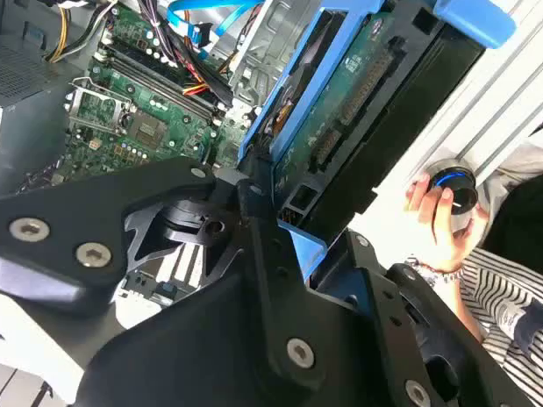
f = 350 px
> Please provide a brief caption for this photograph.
Robot gripper above an open computer
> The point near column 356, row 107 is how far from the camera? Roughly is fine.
~11 cm
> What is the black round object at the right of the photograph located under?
The black round object is under a person's hand.
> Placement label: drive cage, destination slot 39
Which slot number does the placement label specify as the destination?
Slot 39
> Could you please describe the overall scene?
A black mechanical gripper fastened with metal screws extends over an opened computer containing green circuit boards, cables and blue plastic parts. At the right, a person in a striped garment rests a hand on a black round device.
